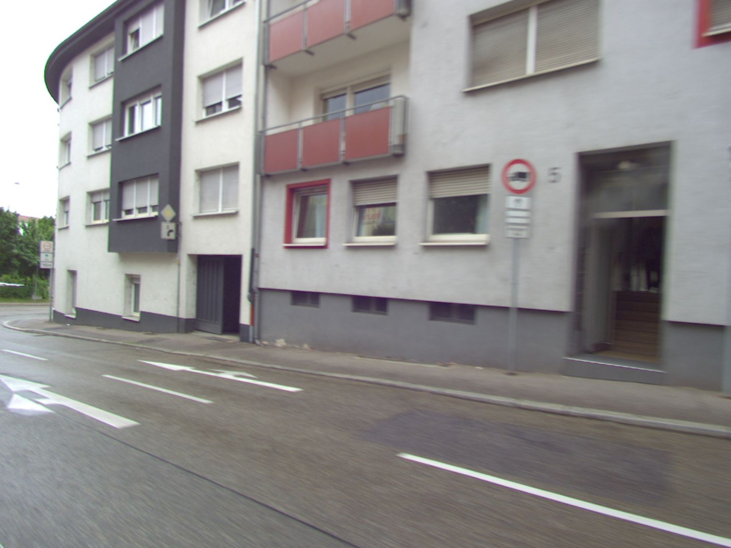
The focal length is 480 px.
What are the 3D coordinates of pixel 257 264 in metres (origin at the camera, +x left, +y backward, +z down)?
(2.84, -12.25, -0.23)

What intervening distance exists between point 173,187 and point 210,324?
4340mm

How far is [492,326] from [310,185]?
5.39 meters

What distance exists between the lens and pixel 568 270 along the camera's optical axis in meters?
7.78

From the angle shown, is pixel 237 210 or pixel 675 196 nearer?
pixel 675 196

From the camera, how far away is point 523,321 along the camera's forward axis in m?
8.20

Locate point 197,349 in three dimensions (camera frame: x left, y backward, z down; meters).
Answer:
(4.62, -12.73, 2.00)

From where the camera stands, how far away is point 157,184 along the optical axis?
15200 mm

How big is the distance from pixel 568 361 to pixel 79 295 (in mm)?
19136

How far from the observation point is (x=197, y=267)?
1464 cm

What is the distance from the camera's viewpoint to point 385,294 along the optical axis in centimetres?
989

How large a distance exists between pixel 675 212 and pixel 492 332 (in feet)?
10.5

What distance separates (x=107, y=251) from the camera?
17.0 m

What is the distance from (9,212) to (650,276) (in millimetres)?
56329

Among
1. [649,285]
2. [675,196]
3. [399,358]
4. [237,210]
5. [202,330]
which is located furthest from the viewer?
[202,330]

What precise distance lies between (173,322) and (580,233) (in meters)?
11.9

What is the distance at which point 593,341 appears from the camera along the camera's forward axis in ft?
27.7

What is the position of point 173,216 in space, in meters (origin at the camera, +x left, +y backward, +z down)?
(6.03, -14.54, -1.75)

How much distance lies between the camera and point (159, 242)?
1459 cm

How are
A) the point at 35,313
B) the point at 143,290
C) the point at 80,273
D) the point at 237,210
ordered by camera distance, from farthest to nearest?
1. the point at 35,313
2. the point at 80,273
3. the point at 143,290
4. the point at 237,210

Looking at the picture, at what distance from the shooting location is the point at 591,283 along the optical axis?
328 inches

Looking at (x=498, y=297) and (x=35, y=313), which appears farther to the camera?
(x=35, y=313)
